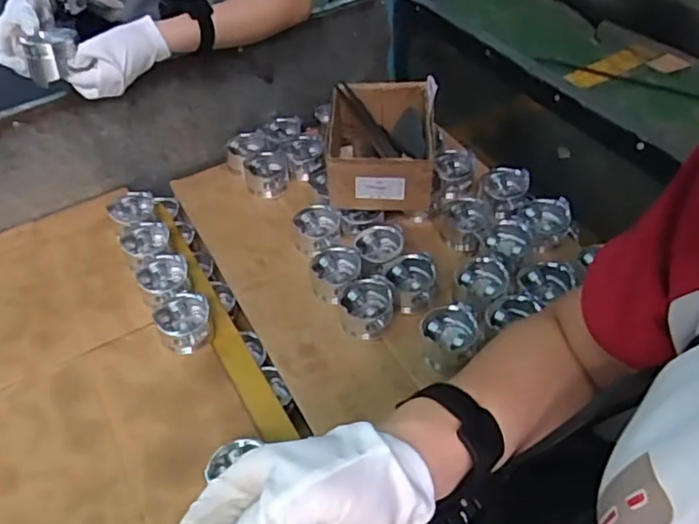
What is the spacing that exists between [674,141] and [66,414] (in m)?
1.725

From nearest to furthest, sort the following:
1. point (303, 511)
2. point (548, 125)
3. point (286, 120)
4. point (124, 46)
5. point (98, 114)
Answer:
point (303, 511)
point (124, 46)
point (98, 114)
point (286, 120)
point (548, 125)

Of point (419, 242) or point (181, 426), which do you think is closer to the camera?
point (181, 426)

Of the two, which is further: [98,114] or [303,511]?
[98,114]

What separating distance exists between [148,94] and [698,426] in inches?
35.20

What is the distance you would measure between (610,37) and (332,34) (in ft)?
5.021

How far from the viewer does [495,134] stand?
179.8 centimetres

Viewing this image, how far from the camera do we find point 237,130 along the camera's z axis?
106.8cm

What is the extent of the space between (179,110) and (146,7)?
0.174 m

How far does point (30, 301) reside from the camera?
86.6 centimetres

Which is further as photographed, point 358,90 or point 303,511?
point 358,90

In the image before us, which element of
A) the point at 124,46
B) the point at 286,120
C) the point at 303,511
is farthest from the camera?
the point at 286,120

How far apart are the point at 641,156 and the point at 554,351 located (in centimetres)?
45.5

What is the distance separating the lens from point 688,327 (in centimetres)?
29.2

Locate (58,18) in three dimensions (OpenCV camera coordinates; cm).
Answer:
(-45.2, -38.0, 93.0)

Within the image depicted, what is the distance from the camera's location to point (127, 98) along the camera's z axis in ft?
3.085

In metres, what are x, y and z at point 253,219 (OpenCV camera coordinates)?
(-0.159, -0.070, 0.997)

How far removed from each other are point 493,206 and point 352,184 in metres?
0.217

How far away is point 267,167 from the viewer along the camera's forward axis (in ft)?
3.356

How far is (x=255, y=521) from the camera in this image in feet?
0.859

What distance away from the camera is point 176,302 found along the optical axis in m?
0.815

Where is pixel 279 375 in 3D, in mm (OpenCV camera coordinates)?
(-96, 155, 825)

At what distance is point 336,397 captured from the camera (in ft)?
2.512
